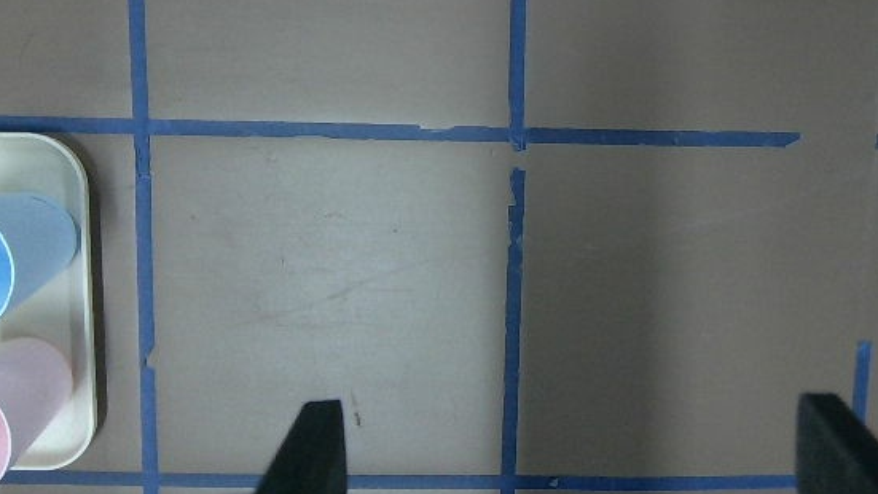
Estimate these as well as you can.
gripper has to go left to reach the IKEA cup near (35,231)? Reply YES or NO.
YES

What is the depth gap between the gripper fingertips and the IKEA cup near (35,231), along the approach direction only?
The IKEA cup near (35,231) is 0.257 m ahead.

